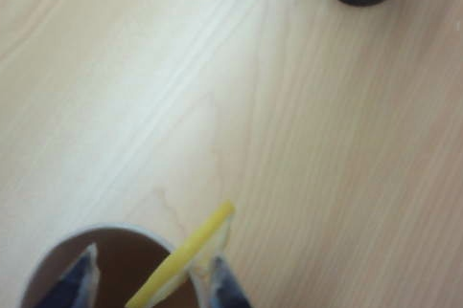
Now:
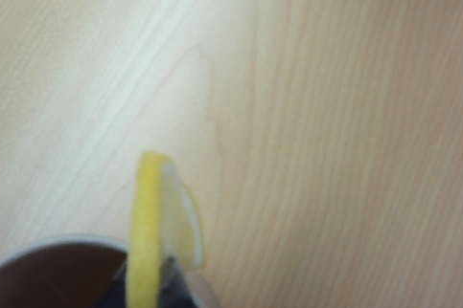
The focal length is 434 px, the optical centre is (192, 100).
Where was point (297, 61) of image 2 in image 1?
[285, 112]
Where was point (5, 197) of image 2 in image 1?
[53, 201]
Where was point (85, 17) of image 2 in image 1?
[125, 66]
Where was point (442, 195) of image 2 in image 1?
[388, 225]
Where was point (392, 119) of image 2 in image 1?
[355, 163]
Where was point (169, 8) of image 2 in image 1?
[190, 63]
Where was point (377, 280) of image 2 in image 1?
[332, 287]
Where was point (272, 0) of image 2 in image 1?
[270, 63]
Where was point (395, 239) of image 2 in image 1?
[349, 256]
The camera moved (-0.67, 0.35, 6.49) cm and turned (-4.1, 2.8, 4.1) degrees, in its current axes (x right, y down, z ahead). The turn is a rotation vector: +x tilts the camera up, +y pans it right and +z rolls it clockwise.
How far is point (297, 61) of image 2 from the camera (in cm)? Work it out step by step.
Same point in image 1: (285, 112)
Lens distortion: small
Corrected for the turn = (285, 112) rotated by (4.1, -2.8, -4.1) degrees = (263, 75)
Parallax in x = 263 - 297 = -34 px
Pixels from centre = 263 - 192 = 71 px
Depth = (focal length * move right - pixels from centre * move ahead) / parallax = (434 * (-0.67) - 71 * 6.49) / (-34) = (-290.78 - 460.79) / (-34) = -751.57 / (-34) = 22.1 cm
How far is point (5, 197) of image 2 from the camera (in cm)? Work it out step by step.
Same point in image 1: (53, 201)
Lens distortion: small
Corrected for the turn = (53, 201) rotated by (4.1, -2.8, -4.1) degrees = (38, 181)
Parallax in x = 38 - 5 = 33 px
Pixels from centre = 38 - 192 = -154 px
Depth = (focal length * move right - pixels from centre * move ahead) / parallax = (434 * (-0.67) - (-154) * 6.49) / 33 = (-290.78 - (-999.46)) / 33 = 708.68 / 33 = 21.5 cm
